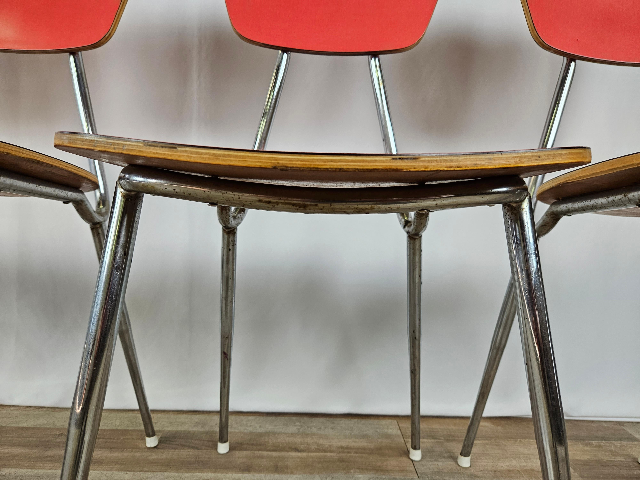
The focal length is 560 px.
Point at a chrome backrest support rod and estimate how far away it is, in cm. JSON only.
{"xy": [88, 126], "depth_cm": 76.0}
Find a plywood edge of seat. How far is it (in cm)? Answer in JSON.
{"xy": [319, 162], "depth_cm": 38.3}
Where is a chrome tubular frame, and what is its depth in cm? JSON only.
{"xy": [315, 204], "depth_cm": 44.6}
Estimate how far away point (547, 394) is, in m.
0.425
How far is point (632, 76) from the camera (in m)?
0.963
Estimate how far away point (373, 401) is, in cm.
95.8
